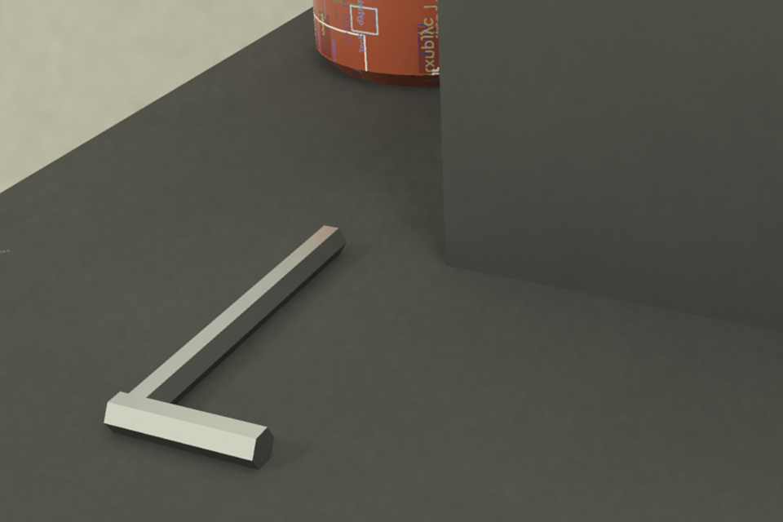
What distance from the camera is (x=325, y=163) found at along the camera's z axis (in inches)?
14.44

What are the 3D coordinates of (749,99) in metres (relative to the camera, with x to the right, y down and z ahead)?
(0.071, -0.032, 0.253)

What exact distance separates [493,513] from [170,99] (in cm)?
24.1

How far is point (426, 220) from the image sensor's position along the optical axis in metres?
0.329

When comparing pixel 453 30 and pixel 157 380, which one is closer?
pixel 157 380

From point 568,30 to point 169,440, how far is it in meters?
0.116

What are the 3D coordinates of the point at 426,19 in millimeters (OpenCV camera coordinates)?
(11, -77, 406)

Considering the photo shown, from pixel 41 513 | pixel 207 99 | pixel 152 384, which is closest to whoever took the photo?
pixel 41 513

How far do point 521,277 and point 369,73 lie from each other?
14.7cm

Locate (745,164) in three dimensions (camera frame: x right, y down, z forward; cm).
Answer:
(7.2, -2.0, 25.9)

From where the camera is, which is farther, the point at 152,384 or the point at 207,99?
the point at 207,99

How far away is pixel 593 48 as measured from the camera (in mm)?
264

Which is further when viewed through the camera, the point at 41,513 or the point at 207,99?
the point at 207,99

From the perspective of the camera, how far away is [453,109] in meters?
0.287

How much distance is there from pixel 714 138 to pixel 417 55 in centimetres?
16.7

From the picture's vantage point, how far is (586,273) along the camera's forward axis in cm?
28.8

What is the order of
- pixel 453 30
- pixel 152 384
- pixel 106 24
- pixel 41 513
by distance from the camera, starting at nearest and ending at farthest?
1. pixel 41 513
2. pixel 152 384
3. pixel 453 30
4. pixel 106 24

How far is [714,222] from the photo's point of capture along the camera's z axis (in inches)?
10.54

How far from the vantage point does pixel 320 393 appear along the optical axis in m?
0.258

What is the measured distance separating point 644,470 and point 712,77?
0.080 metres

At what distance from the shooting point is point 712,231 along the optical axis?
26.9 cm

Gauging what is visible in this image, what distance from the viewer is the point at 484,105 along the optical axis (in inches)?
11.11

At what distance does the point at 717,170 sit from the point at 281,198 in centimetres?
12.8
